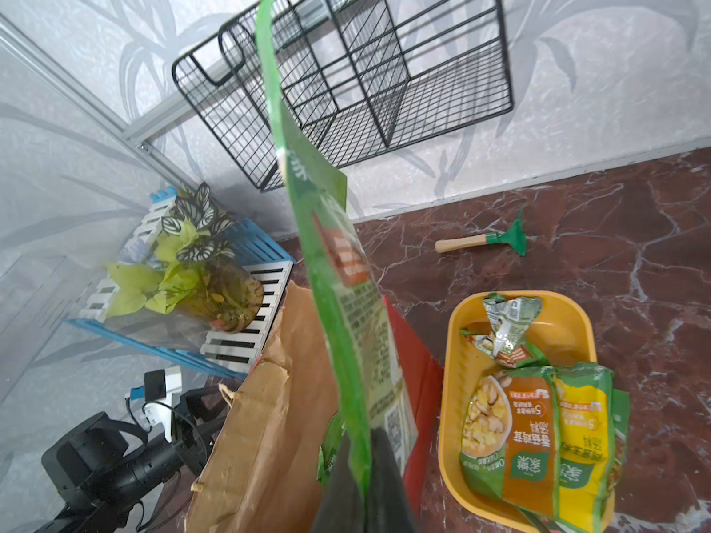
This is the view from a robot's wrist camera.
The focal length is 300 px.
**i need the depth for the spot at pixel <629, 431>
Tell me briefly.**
Its depth is about 32.4 cm.

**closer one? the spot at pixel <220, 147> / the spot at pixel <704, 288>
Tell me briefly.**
the spot at pixel <704, 288>

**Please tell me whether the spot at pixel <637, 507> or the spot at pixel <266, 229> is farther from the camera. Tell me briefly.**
the spot at pixel <266, 229>

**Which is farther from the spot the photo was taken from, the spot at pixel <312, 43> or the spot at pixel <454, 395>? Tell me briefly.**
Farther: the spot at pixel <312, 43>

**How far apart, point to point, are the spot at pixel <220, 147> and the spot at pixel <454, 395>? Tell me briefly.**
Best guess: 66.6 cm.

